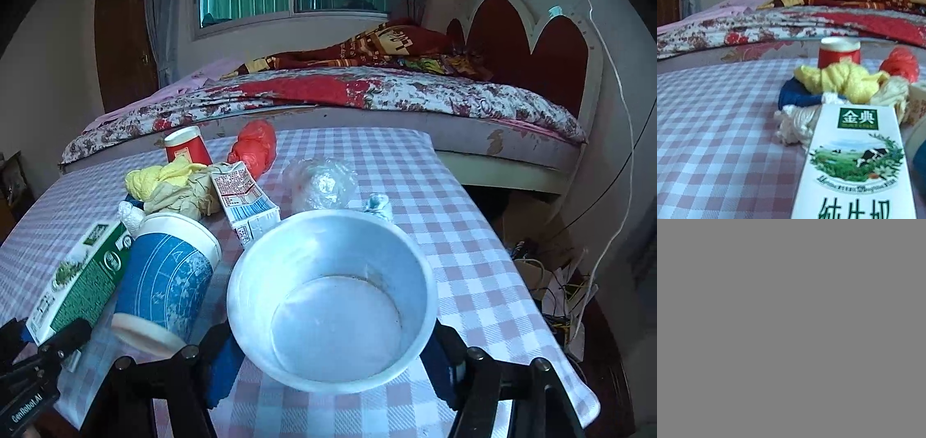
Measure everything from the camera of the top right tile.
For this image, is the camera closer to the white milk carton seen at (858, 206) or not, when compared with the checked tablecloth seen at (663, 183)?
yes
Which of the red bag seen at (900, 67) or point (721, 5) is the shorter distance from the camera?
the red bag seen at (900, 67)
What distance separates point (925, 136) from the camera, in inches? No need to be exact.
6 in
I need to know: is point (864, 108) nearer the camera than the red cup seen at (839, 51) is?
yes
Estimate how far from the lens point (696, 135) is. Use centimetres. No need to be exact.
27 cm
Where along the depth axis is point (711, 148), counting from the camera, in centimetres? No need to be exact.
25 cm
